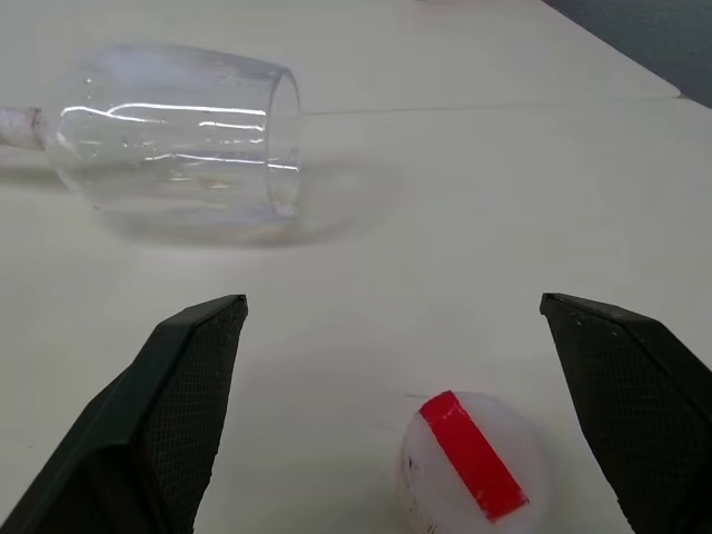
Behind the red strip at [473, 461], at a greater camera distance, sits the surface at [337, 180], by 4.5 inches.
The direct distance between the surface at [574, 372] and the red strip at [473, 461] works out to 1.5 inches.
Taking depth into account, the surface at [580, 353] and the surface at [90, 411] are 3.4 inches apart.
The surface at [90, 411] and the surface at [89, 85] differ in depth, and the closer of them is the surface at [90, 411].
distance from the surface at [455, 491] to the surface at [89, 85] is roughly 7.3 inches
